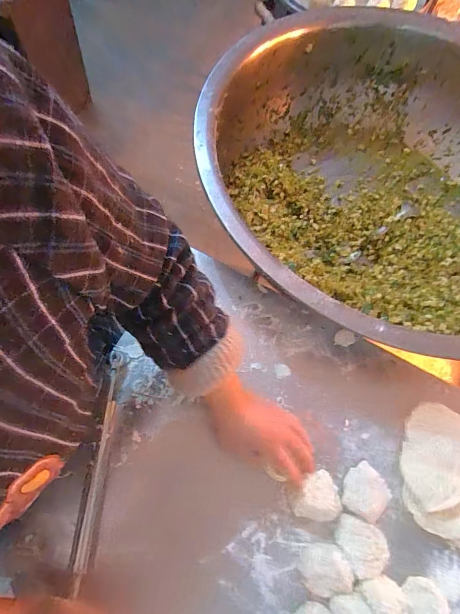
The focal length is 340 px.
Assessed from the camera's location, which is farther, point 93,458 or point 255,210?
point 255,210

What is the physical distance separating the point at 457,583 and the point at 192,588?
326 millimetres

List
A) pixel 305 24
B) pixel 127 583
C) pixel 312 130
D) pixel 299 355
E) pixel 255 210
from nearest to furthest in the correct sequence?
1. pixel 127 583
2. pixel 299 355
3. pixel 255 210
4. pixel 305 24
5. pixel 312 130

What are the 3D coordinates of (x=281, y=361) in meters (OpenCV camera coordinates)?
(0.073, 0.083, 0.524)

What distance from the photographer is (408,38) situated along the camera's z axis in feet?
2.56

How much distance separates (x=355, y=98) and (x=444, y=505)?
32.82 inches

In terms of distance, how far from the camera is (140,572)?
40.5cm

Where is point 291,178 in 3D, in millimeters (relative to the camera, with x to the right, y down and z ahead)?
(123, -267, 741)

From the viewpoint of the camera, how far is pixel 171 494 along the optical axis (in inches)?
18.02

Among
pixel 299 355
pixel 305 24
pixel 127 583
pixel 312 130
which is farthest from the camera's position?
pixel 312 130

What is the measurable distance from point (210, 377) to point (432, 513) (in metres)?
0.34

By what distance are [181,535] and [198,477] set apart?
71 mm

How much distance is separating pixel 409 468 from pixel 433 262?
15.69 inches

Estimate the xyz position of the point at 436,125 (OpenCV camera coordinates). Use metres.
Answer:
(0.474, -0.424, 0.867)

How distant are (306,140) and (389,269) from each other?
36.0 cm

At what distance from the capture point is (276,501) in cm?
45.5

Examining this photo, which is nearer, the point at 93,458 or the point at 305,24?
the point at 93,458

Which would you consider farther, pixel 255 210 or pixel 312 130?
pixel 312 130

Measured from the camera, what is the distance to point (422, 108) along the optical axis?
0.86 metres

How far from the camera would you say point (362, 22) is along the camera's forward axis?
762 millimetres

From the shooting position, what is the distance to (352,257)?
28.99 inches

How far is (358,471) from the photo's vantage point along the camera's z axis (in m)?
0.48

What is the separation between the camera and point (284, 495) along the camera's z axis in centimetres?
45.6
